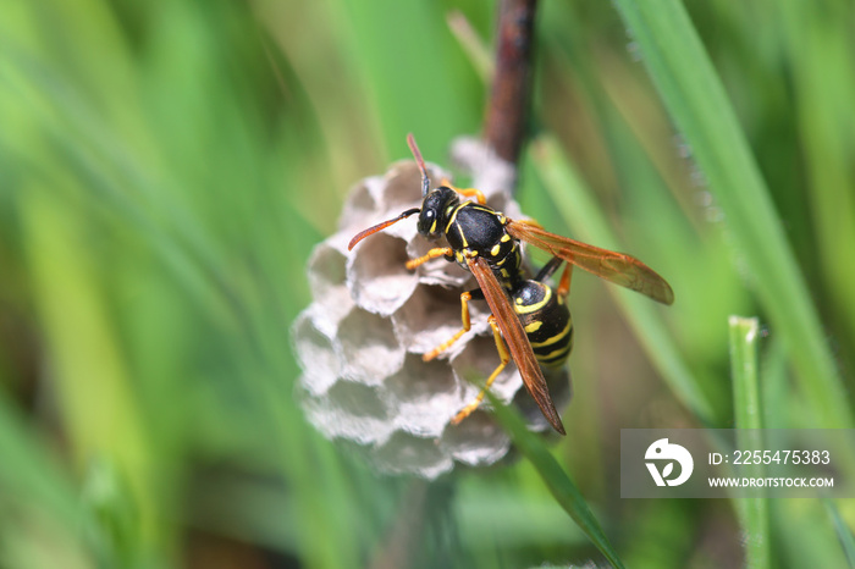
Question: How far apart, point to point, are the paper wasp at pixel [509, 279] and point [381, 421]? Answer in a sentence.
Answer: The distance from the paper wasp at pixel [509, 279] to point [381, 421] is 0.6 inches.

Question: What depth would a depth sensor at the camera report for the paper wasp at pixel [509, 279]? Answer in a sentence.
Answer: Seen from the camera, the paper wasp at pixel [509, 279] lies at a depth of 3.2 inches.

Question: Distance of point [381, 421] from the lens? Answer in a sentence.
Answer: The camera is separated from point [381, 421] by 3.0 inches.

